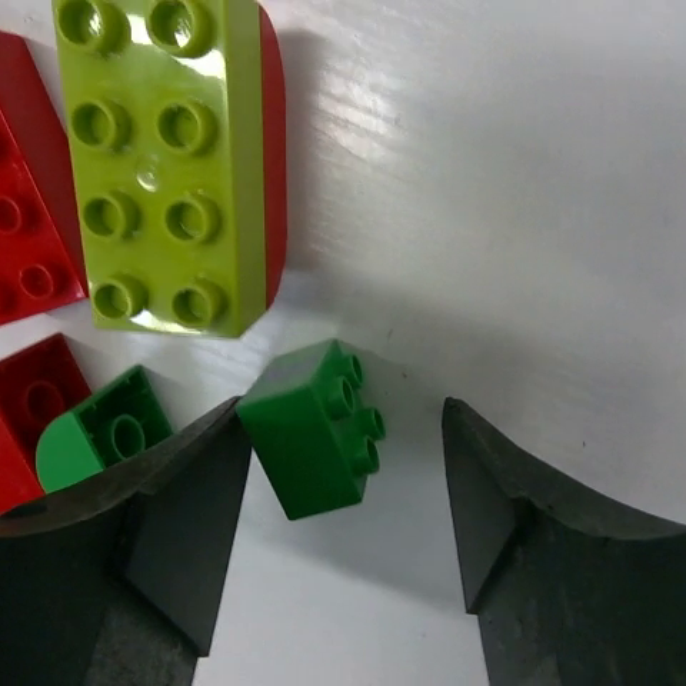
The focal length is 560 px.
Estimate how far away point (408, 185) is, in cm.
13.3
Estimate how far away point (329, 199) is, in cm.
13.6
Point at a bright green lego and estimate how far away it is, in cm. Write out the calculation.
Position in the image: (162, 75)
Opposite edges: (74, 170), (261, 164)
Apparent size = sqrt((261 - 74)**2 + (170 - 164)**2) = 187 px
Actual size ~ 3.4 cm
Depth = focal length * actual size / apparent size = 560 * 3.4 / 187 = 10.2 cm
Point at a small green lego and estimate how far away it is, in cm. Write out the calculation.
Position in the image: (120, 420)
Opposite edges: (36, 464), (156, 399)
Apparent size = sqrt((156 - 36)**2 + (464 - 399)**2) = 136 px
Actual size ~ 3.4 cm
Depth = focal length * actual size / apparent size = 560 * 3.4 / 136 = 14.0 cm
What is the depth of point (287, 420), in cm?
12.2
